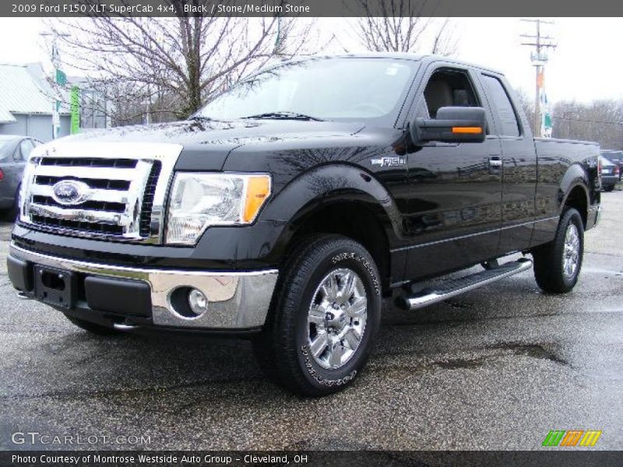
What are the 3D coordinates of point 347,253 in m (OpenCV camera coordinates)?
(0.19, 0.11, 3.41)

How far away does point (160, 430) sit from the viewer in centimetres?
298

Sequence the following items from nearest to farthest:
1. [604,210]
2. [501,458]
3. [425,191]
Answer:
[501,458], [425,191], [604,210]

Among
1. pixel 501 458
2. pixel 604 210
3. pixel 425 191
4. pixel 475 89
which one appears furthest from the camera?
pixel 604 210

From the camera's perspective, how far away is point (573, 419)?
3229 mm

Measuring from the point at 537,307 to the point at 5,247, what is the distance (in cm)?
675

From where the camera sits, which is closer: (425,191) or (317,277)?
(317,277)

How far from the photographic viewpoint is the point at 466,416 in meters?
3.24

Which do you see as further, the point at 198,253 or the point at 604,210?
the point at 604,210

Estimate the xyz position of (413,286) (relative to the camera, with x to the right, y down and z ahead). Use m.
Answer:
(0.67, 0.35, 4.23)

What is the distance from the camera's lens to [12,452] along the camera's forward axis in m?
2.76

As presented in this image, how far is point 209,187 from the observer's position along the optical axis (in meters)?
2.97

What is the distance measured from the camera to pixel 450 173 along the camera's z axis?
13.9 feet

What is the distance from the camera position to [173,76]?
10172 mm

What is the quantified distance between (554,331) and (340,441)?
2.57 metres

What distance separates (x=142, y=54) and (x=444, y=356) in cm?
727

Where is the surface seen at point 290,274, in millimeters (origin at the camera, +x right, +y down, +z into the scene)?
(-101, 201, 3158)

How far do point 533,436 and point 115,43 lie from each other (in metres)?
8.45

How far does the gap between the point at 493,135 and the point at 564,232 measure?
1.68 metres

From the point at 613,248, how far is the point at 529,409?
715 centimetres

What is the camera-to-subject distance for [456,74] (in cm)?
484

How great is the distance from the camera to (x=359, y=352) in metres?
3.55

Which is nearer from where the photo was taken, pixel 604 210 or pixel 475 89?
pixel 475 89
